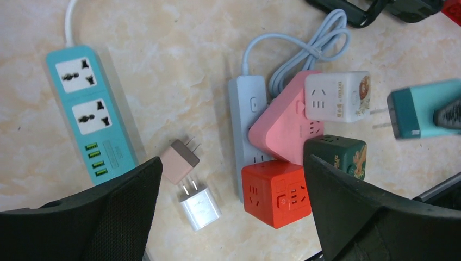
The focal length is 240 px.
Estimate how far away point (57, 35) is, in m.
0.28
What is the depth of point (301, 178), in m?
0.27
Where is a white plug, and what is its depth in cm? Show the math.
Pixel: (338, 95)
Opposite edges: (305, 97), (370, 96)
Size in the image = sqrt((370 - 305)^2 + (97 - 96)^2) = 65 px
Physical size ≈ 7.5 cm
Depth = focal length * physical size / size in the image = 240 * 7.5 / 65 = 27.7 cm
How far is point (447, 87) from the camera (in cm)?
17.2
